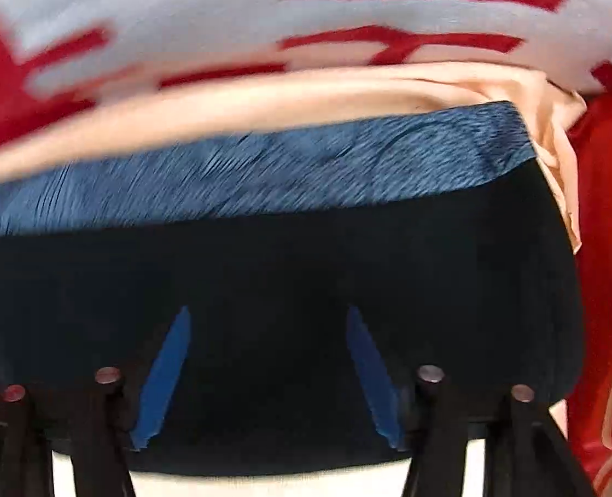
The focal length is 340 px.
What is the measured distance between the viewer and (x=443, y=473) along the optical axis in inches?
2.02

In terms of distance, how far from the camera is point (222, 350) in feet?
0.50

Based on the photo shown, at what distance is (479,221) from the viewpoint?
0.17 meters

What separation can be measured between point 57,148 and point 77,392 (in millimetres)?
202

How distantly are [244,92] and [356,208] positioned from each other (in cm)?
9.7

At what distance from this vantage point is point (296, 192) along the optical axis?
0.572 ft

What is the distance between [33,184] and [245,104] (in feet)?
0.54

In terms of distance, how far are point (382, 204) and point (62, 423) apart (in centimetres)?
16.7

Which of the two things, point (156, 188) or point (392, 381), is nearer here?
point (392, 381)

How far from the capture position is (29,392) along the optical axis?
60mm

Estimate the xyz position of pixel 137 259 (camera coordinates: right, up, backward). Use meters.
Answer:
(-0.090, -0.007, -0.166)

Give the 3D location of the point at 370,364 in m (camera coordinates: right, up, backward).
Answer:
(0.019, -0.034, -0.093)

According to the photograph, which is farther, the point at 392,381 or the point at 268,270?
the point at 268,270

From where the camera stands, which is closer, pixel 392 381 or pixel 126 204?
pixel 392 381

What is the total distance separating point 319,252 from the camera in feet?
0.55

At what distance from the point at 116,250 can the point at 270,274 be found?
0.09 metres

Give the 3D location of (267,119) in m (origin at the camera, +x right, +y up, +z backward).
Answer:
(-0.022, 0.076, -0.189)

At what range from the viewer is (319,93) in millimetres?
190

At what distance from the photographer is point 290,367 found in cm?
15.2

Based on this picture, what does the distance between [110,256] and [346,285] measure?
0.424 feet

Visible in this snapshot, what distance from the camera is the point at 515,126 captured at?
184 millimetres
